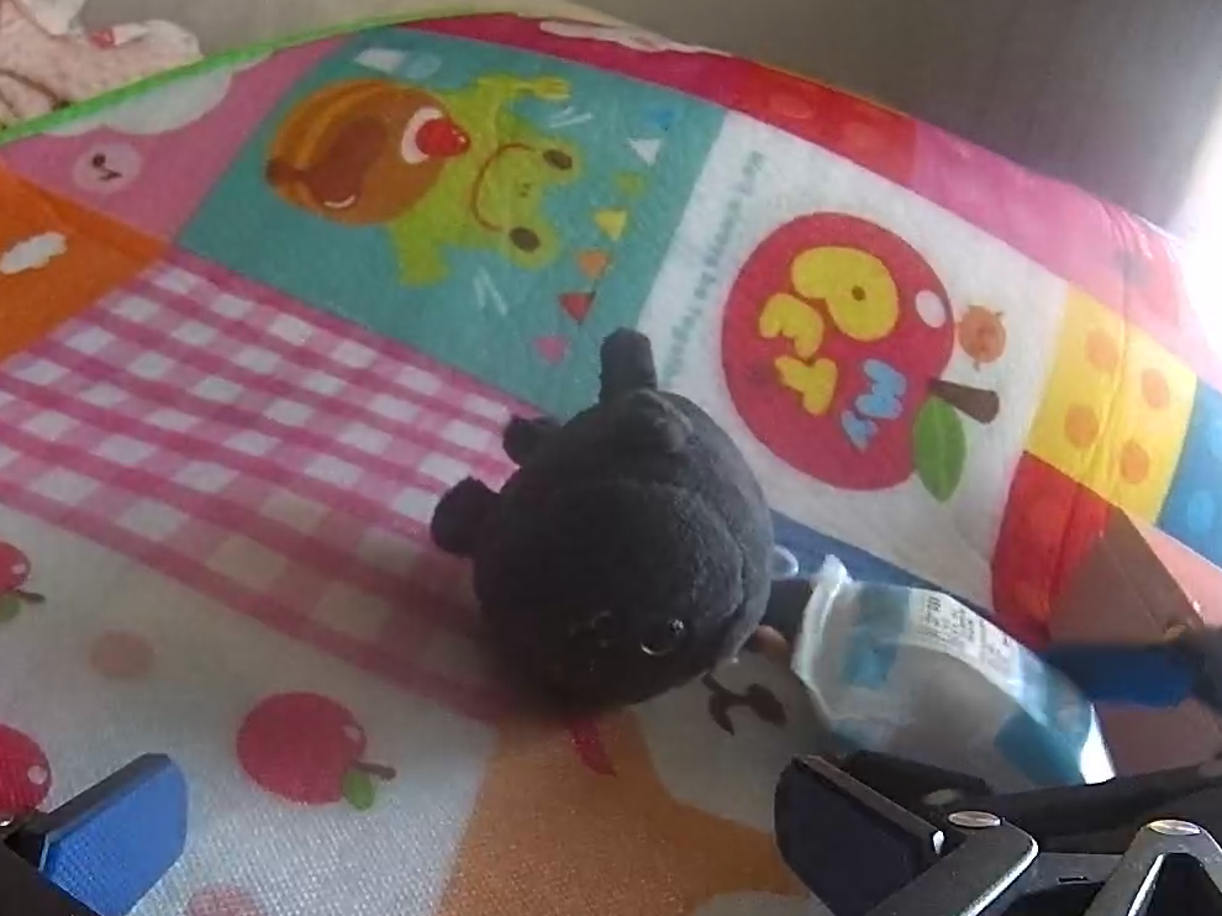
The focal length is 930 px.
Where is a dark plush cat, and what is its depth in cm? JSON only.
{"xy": [621, 557], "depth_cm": 18.8}
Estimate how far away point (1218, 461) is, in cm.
38.6
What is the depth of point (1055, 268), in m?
0.40
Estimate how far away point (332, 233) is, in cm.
38.0
